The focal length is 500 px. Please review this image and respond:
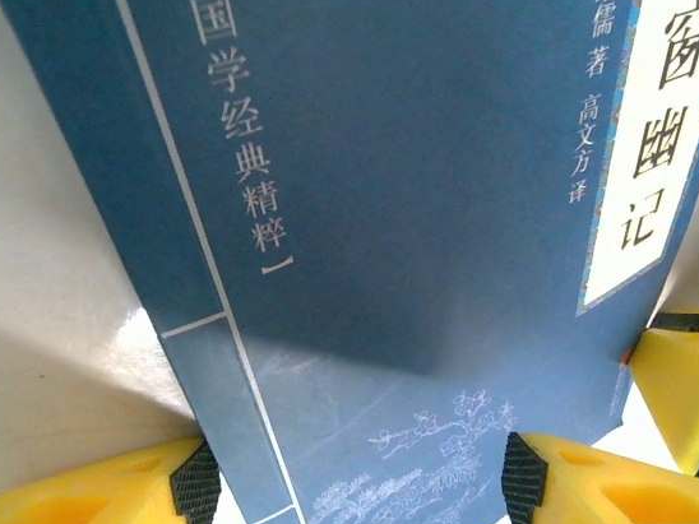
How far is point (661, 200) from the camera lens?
0.12 meters

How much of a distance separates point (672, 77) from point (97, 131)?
0.10 metres

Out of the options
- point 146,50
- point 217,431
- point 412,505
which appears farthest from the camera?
point 412,505

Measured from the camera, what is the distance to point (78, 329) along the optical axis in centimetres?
6.6

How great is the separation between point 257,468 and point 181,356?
0.03m

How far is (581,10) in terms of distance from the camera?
0.08 meters

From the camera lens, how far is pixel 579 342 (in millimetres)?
134

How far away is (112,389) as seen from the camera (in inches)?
2.83

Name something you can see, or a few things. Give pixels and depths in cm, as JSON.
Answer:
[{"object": "blue book", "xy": [427, 195], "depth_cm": 8.0}]

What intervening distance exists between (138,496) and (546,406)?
112mm

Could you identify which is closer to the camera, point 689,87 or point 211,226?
point 211,226

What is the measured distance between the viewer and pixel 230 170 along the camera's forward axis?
0.06 meters

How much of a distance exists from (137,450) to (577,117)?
96 mm

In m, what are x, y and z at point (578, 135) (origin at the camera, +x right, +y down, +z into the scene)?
(0.043, -0.024, 0.093)

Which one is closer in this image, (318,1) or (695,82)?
(318,1)

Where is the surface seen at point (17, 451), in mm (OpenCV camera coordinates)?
(-46, 27, 69)

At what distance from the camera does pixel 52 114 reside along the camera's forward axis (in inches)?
2.06

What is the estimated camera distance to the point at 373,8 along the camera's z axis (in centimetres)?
6.1
